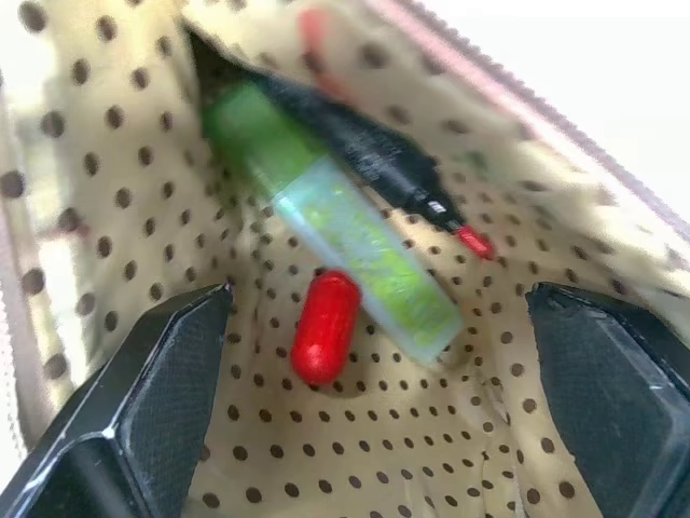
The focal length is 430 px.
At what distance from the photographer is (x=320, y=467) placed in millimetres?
125

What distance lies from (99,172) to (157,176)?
18 millimetres

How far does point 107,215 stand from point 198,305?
23 millimetres

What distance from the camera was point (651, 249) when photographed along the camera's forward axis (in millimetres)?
60

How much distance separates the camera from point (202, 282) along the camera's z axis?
0.374 feet

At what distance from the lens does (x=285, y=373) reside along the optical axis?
0.429ft

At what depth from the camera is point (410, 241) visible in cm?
15.6

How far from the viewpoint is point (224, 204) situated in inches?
5.11

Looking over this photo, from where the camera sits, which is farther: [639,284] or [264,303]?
[264,303]

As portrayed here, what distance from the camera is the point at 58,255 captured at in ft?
0.218

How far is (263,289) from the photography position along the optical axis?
143 mm

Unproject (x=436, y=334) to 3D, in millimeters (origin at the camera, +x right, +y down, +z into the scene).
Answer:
(34, 27, 151)

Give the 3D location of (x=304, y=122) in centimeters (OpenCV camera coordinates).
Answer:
(-1.1, -4.3, 13.6)

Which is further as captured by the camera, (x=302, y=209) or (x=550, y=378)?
(x=302, y=209)

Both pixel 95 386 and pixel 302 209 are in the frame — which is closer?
pixel 95 386

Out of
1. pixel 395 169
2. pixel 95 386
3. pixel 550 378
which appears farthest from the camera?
pixel 395 169

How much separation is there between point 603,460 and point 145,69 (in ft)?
0.356

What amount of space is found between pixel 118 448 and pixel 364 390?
0.093m

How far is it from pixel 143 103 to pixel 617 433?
10.2 centimetres

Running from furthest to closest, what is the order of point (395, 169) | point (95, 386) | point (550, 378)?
point (395, 169) > point (550, 378) > point (95, 386)

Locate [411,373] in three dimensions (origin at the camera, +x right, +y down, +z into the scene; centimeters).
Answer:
(2.5, 4.0, 14.9)

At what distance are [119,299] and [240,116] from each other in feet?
0.247

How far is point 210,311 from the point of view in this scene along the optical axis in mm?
82
